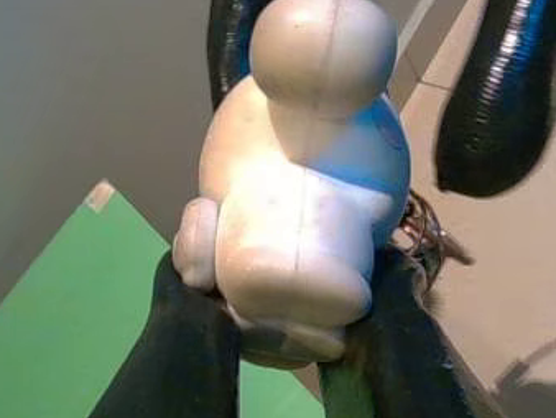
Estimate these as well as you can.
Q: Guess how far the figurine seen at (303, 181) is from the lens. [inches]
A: That's 3.1 inches.
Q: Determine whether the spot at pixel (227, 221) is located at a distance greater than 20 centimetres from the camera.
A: no
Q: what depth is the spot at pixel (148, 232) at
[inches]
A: Close to 21.7 inches.
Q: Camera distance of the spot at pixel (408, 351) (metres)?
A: I'd estimate 0.073 metres.
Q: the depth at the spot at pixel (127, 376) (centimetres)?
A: Looks like 7.1 centimetres.
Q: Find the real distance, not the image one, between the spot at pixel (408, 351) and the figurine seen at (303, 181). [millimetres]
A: Around 22 millimetres.
